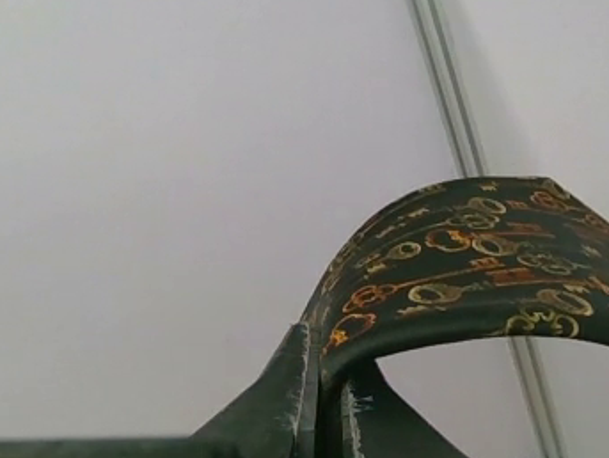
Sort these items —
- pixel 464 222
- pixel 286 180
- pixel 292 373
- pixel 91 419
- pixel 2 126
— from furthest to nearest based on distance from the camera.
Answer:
pixel 286 180, pixel 91 419, pixel 2 126, pixel 464 222, pixel 292 373

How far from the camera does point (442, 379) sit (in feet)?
3.09

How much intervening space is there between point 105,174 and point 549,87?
1.567ft

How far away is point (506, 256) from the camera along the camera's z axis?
0.397 feet

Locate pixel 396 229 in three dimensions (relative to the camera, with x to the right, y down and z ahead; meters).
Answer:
(0.018, 0.000, 0.138)

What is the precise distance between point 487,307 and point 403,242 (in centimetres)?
2.9

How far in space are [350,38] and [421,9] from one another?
0.09 m

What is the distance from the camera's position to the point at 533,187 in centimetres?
14.9

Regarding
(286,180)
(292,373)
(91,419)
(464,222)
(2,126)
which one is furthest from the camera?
(286,180)

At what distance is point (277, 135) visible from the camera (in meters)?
0.80

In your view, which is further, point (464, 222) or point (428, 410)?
point (428, 410)

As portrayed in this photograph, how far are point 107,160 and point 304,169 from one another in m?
0.22

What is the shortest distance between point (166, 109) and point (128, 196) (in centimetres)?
10.1

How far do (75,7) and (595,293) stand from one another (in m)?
0.70

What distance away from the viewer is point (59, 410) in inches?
28.77

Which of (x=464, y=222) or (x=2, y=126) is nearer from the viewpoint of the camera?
(x=464, y=222)

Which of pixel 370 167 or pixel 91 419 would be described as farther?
pixel 370 167

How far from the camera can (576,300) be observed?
0.11 m

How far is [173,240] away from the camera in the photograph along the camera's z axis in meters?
0.76

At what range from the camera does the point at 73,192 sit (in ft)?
2.37

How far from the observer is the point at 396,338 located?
0.348 feet

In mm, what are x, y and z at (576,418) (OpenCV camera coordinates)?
(381, 265, 944)

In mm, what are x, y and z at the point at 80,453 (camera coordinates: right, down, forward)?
(-11, 11, 34)
